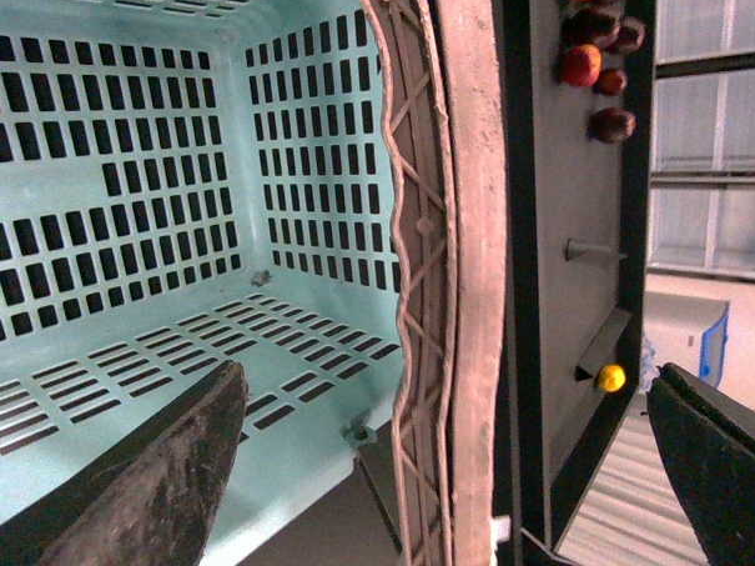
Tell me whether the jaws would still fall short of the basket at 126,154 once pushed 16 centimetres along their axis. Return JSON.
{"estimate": true}
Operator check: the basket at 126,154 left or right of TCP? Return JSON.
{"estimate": "left"}
